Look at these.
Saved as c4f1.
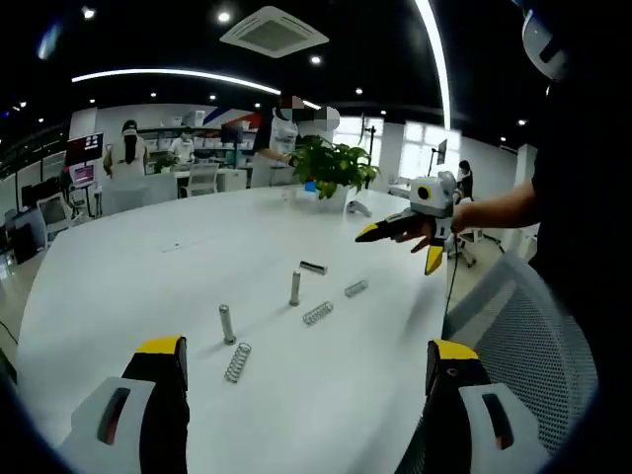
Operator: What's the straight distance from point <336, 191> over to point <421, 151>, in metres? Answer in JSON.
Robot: {"value_m": 4.577}
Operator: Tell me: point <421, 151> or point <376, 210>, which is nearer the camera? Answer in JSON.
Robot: {"value": "point <376, 210>"}
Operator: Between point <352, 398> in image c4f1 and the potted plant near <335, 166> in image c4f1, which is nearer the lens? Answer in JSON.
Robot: {"value": "point <352, 398> in image c4f1"}
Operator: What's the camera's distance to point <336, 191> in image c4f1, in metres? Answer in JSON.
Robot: {"value_m": 0.867}
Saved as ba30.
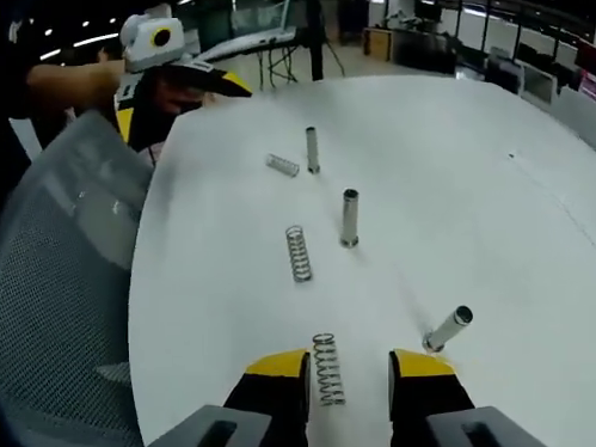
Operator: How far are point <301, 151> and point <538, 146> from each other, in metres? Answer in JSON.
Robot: {"value_m": 0.521}
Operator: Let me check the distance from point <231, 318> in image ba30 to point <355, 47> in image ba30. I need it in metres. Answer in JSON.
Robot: {"value_m": 5.975}
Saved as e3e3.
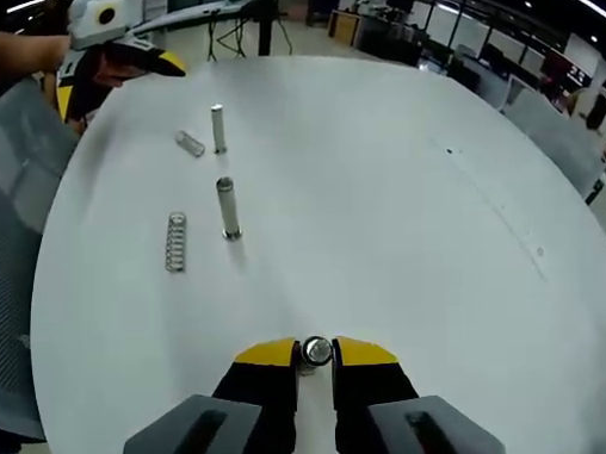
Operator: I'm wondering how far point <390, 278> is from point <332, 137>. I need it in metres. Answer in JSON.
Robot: {"value_m": 0.207}
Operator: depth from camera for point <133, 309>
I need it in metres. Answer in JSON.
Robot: {"value_m": 0.154}
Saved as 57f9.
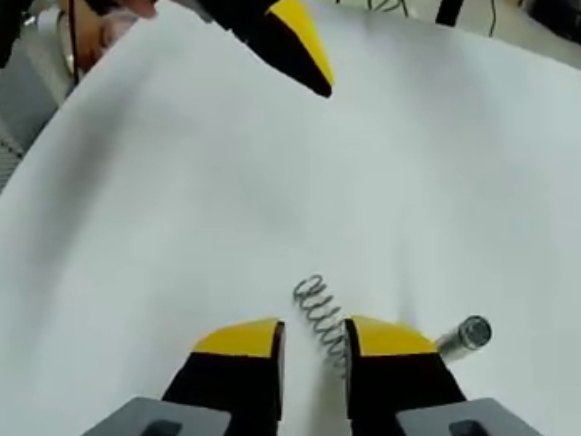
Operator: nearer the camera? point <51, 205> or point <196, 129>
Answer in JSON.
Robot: {"value": "point <51, 205>"}
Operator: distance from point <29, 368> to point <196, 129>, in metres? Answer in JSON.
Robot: {"value_m": 0.174}
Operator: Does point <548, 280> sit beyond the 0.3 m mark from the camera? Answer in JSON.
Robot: {"value": false}
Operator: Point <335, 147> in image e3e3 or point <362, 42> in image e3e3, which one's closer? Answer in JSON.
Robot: {"value": "point <335, 147> in image e3e3"}
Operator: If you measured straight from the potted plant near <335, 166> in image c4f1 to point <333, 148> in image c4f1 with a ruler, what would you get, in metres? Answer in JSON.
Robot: {"value_m": 0.099}
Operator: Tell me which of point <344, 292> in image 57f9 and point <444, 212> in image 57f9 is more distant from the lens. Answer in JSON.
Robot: {"value": "point <444, 212> in image 57f9"}
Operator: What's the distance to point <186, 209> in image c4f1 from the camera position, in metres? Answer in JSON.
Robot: {"value_m": 0.762}
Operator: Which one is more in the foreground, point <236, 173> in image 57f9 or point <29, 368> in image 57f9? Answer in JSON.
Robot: {"value": "point <29, 368> in image 57f9"}
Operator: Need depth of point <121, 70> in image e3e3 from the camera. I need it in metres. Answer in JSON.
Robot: {"value_m": 0.233}
